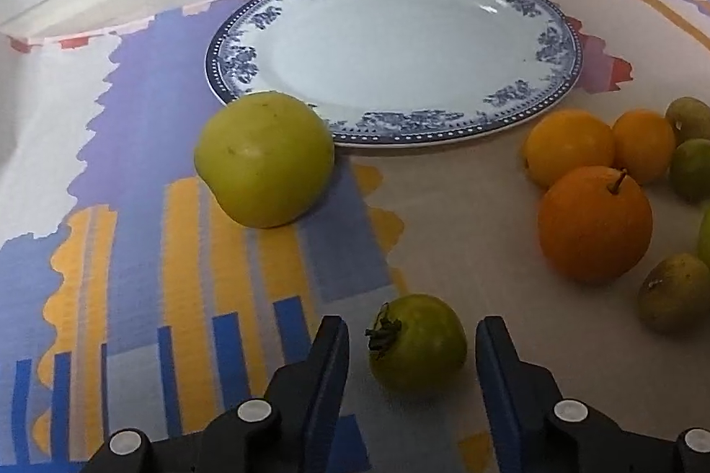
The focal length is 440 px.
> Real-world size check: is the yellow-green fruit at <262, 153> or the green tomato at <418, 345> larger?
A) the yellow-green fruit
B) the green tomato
A
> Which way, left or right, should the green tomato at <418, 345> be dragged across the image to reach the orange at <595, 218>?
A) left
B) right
B
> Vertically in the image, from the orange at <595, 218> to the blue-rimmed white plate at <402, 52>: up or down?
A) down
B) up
B
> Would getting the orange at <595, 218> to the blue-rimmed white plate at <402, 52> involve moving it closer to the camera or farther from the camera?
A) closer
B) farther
B
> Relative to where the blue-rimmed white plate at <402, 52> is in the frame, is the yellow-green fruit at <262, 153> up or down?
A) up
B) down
B
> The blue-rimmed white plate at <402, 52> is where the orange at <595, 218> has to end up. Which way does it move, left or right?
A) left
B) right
A
